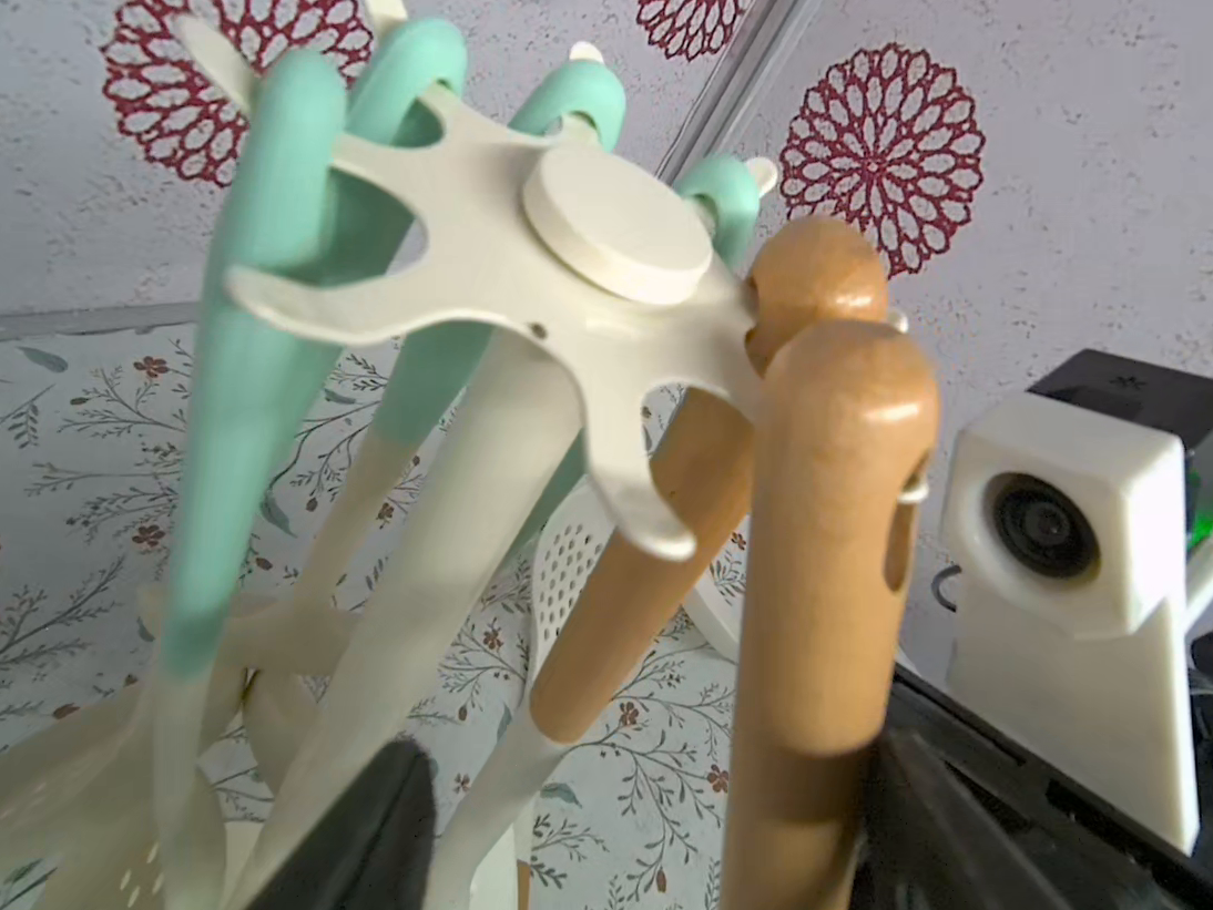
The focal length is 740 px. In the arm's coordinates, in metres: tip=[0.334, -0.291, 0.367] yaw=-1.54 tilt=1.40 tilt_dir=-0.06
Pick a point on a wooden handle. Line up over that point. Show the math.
Wooden handle: pixel (797, 668)
Going straight down, the gripper lands at: (668, 775)
Error right in the picture ≈ 0.002 m
Error up in the picture ≈ 0.000 m
Picture right, in the arm's axes = (cos(yaw), sin(yaw)) = (cos(-1.54), sin(-1.54)) = (0.031, -1.000)
Picture up, in the arm's axes = (-sin(yaw), cos(yaw)) = (1.000, 0.031)
Move = error right × picture right + error up × picture up = 0.002 × (0.031, -1.000) + 0.000 × (1.000, 0.031) = (0.000, -0.002) m
Target = tip + move = (0.334, -0.291) + (0.000, -0.002) = (0.334, -0.293) m
Length of the move = √(0.000² + (-0.002)²) = 0.002 m
Lined up already (within 0.02 m)? 0.002 < 0.02, so yes
